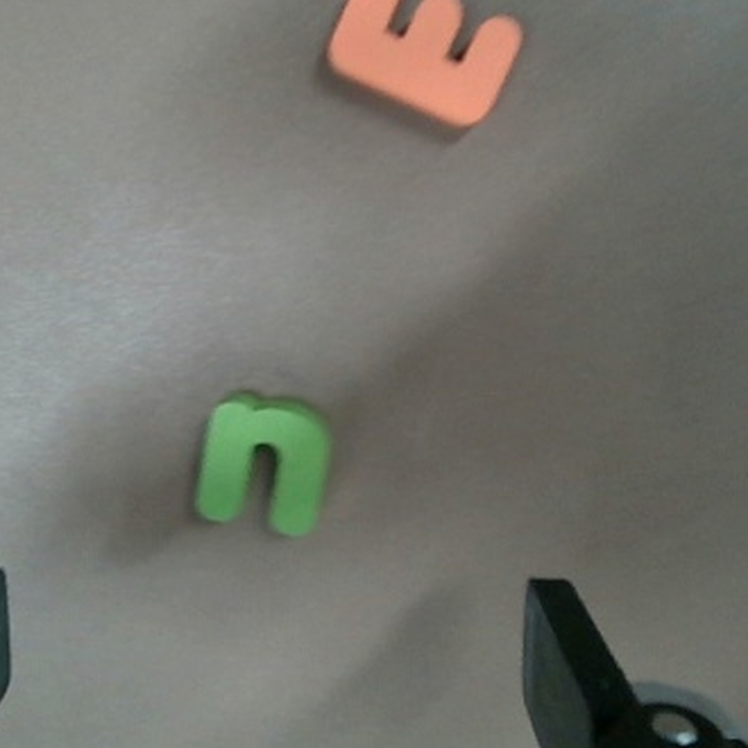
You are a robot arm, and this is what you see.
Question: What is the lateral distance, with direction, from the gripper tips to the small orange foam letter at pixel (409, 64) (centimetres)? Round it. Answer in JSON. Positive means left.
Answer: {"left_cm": -3}

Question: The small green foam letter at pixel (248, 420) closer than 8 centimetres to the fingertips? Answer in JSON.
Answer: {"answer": true}

